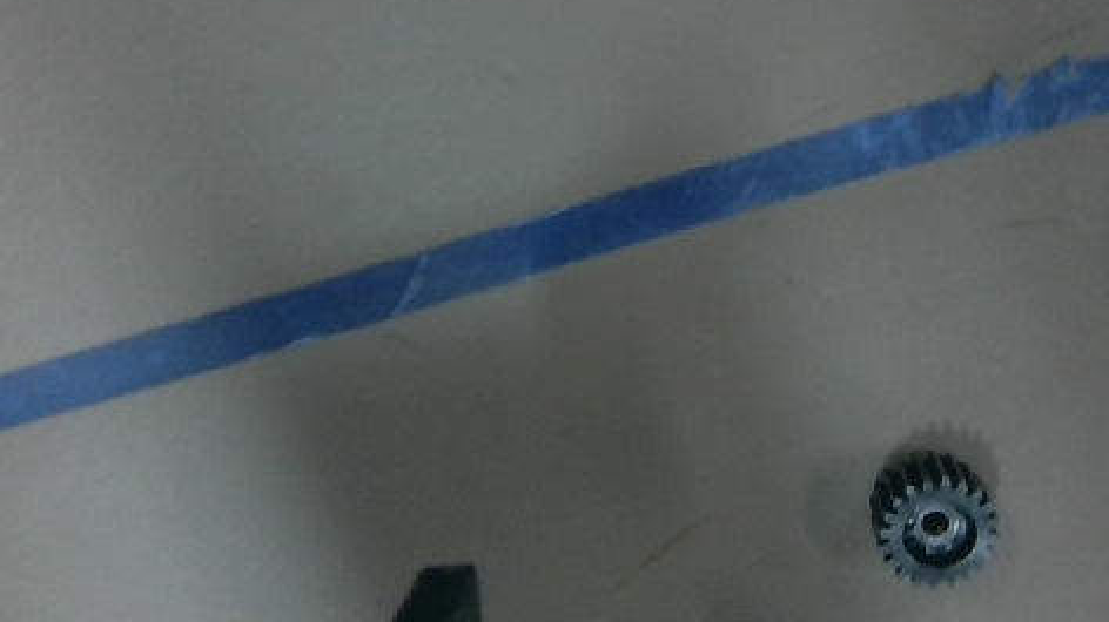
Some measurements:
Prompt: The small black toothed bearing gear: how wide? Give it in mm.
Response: 21 mm.

